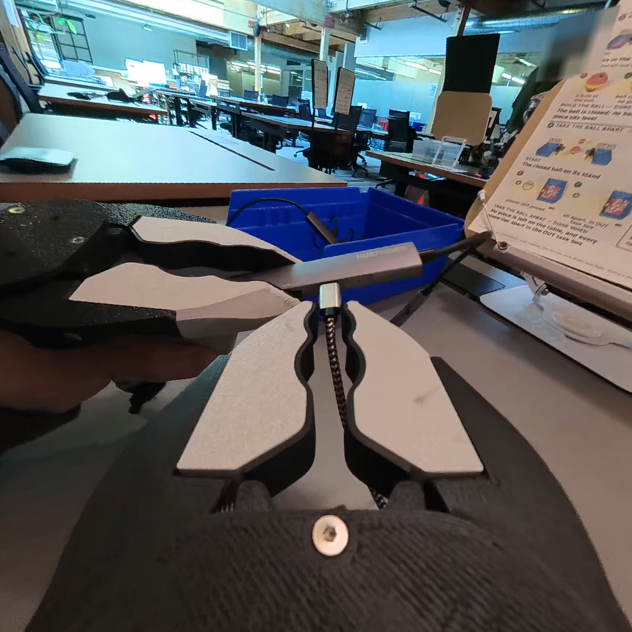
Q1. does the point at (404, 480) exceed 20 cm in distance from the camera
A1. Nope

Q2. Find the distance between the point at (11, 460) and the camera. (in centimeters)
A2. 20.1 cm

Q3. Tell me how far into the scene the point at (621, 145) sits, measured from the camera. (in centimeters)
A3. 30.8 cm

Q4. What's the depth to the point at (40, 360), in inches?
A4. 5.8 in

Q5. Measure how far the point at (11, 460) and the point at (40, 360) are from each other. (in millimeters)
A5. 111 mm

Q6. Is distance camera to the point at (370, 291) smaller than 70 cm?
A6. Yep

